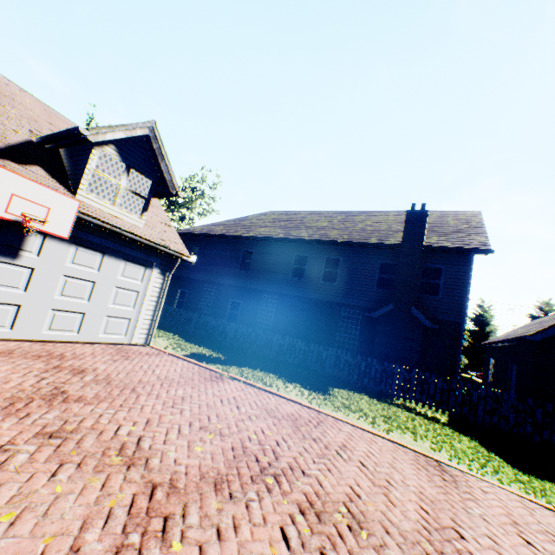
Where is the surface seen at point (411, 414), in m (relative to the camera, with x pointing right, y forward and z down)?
(4.34, 8.99, 4.43)

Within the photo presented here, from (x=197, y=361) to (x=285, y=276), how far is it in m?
8.78

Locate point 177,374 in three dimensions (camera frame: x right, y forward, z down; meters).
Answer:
(-2.67, 7.39, 2.57)

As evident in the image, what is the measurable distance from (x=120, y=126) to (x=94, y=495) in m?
8.62

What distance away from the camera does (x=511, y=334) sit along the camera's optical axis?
15.4 meters

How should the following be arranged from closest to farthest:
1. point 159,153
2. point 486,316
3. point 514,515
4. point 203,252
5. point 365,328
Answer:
point 514,515 → point 159,153 → point 365,328 → point 203,252 → point 486,316

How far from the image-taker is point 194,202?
43.0 meters

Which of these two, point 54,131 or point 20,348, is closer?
point 20,348

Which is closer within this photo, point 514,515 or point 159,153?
point 514,515

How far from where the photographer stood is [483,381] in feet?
62.4

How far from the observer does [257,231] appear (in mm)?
19656

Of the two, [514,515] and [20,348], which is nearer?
[514,515]

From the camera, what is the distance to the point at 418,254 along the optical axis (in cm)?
1339

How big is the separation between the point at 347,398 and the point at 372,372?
2.61 metres

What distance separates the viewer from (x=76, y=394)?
474 cm

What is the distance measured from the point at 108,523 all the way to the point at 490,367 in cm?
2202

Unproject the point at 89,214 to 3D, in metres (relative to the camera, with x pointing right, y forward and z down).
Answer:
(-5.11, 7.56, -1.71)

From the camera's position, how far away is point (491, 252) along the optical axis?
482 inches

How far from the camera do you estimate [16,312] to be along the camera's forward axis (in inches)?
264

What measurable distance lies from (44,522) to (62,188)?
7813 millimetres

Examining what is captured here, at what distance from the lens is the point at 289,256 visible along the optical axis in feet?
56.9

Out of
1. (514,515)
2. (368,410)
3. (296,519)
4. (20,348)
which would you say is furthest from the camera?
(368,410)

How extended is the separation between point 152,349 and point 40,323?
3356 mm
